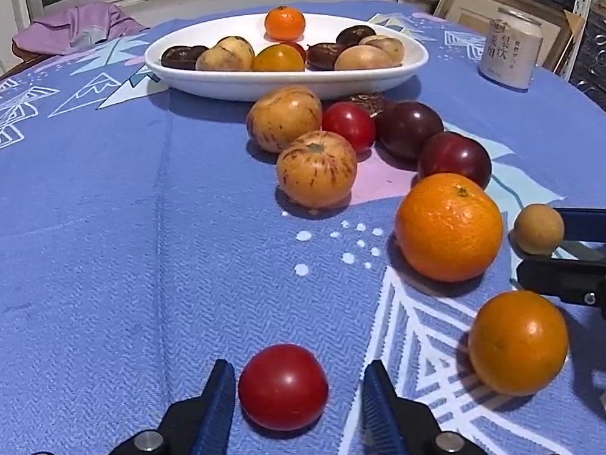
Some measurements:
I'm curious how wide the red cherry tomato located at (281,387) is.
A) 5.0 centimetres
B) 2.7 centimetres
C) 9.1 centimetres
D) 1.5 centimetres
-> B)
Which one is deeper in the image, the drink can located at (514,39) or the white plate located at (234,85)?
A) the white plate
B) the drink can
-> B)
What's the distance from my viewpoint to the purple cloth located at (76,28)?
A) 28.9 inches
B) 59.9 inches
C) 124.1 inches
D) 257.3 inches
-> A)
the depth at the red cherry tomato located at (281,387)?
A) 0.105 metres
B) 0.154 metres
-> A)
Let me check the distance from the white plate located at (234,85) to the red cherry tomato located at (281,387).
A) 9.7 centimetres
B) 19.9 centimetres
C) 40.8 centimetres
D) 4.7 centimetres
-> B)
